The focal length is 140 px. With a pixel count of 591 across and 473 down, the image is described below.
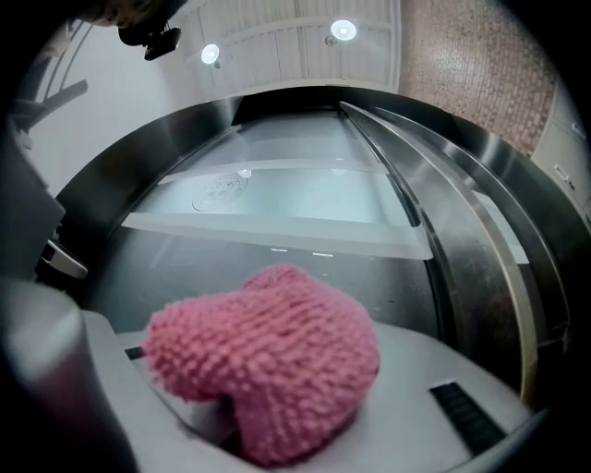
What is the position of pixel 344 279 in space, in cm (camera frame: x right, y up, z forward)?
(5.3, -4.4, 13.8)

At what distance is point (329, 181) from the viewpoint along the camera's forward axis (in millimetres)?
243

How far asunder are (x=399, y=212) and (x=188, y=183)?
490mm

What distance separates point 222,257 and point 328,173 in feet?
0.798

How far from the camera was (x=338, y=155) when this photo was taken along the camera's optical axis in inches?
12.16

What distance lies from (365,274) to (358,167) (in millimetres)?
237

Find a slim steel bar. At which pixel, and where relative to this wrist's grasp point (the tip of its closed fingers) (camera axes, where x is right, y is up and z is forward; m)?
(392, 180), offset (0.204, 0.168, 0.127)

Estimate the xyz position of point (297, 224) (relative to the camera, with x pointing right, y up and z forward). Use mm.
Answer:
(4, 18, 190)

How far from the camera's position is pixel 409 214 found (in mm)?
179

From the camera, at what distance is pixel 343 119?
627 mm

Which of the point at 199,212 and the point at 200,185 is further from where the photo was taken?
the point at 200,185

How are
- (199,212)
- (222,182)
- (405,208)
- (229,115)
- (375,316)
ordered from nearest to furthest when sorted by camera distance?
(375,316), (405,208), (199,212), (222,182), (229,115)

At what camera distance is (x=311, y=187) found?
0.238 metres

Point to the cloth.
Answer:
[269, 365]

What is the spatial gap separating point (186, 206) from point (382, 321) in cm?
37.5

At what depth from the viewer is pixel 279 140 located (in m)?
0.426

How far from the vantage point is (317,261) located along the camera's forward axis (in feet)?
0.509

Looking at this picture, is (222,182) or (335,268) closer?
(335,268)

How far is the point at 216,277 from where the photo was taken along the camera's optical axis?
15.5cm
